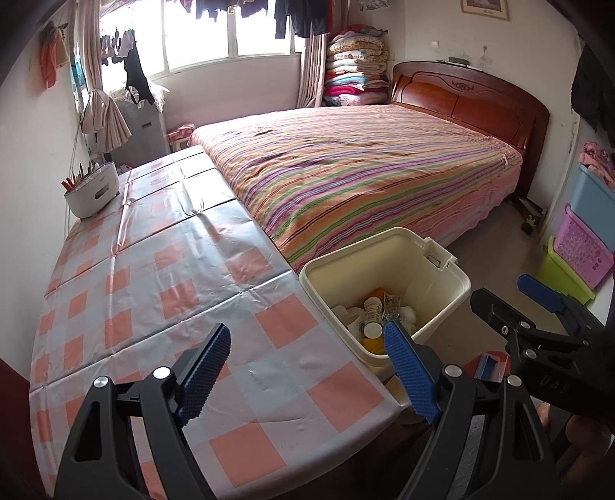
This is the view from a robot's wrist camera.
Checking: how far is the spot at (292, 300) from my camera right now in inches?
It's 11.2 in away.
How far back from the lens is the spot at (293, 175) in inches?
About 21.2 in.
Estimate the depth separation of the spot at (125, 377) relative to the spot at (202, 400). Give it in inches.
4.8 in more distance.
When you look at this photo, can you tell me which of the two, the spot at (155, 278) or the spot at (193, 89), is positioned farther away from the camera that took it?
That's the spot at (193, 89).
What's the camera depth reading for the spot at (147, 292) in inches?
It's roughly 11.7 in from the lens.
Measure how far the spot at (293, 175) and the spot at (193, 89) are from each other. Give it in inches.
I get 94.5 in.
